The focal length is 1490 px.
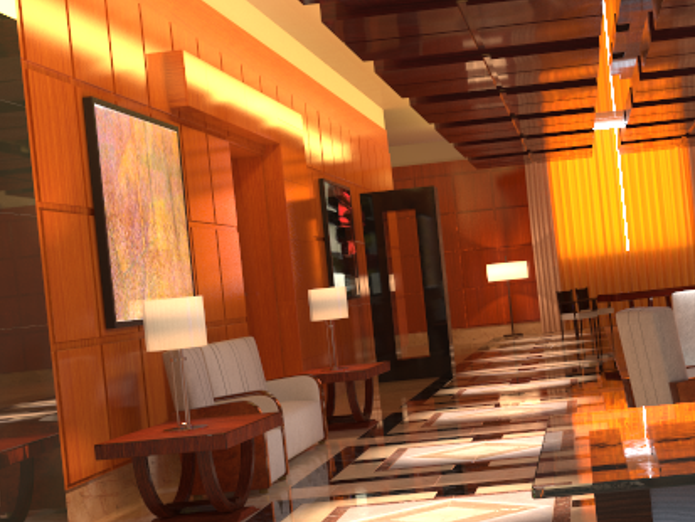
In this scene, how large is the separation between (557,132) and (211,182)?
11.0 metres

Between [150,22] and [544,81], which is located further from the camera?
[544,81]

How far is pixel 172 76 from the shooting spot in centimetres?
1151

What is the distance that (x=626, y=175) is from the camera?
99.7 feet

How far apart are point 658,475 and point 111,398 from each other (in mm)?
6677

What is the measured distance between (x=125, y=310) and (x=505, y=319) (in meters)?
21.7

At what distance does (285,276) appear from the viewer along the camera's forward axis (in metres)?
14.8

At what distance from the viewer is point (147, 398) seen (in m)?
10.2

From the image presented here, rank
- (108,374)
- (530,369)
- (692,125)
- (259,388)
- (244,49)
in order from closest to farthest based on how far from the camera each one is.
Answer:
(108,374) → (259,388) → (244,49) → (530,369) → (692,125)

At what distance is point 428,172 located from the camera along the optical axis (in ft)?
102

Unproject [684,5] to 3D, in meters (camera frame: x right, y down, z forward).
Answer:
(2.77, -2.10, 12.14)

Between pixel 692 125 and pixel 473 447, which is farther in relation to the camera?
pixel 692 125

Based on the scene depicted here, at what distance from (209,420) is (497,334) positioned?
2230 centimetres

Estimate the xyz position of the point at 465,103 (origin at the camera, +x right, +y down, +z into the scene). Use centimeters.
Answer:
(139, -184, 1746)

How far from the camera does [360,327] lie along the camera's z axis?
19.7 metres

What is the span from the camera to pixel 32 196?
8.34 meters

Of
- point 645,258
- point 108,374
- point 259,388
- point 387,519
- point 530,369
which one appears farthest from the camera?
point 645,258

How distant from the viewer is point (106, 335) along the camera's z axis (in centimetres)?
955

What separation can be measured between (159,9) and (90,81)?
207cm

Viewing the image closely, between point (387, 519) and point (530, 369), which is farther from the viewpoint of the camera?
point (530, 369)

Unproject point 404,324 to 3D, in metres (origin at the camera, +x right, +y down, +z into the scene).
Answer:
(0.94, 1.03, 24.35)

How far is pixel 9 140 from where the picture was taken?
8.08 metres

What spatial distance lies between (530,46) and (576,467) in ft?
36.3
